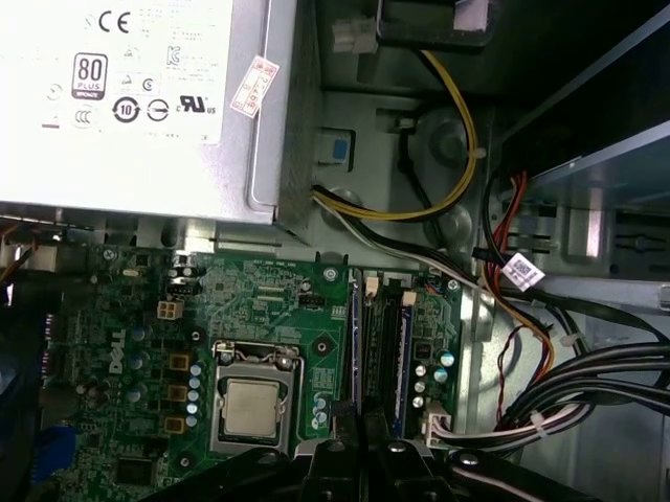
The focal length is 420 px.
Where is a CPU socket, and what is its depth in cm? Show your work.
Location: (257, 373)
Opposite edges: (214, 396), (301, 399)
Size in the image = sqrt((301 - 214)^2 + (399 - 396)^2) = 87 px
Physical size ≈ 5.0 cm
Distance from the camera = focal length * physical size / size in the image = 420 * 5.0 / 87 = 24.1 cm
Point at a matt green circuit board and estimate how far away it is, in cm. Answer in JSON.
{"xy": [140, 368], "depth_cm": 24.5}
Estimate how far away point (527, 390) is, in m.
0.190
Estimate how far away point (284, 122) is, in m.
0.106
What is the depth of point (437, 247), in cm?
25.2
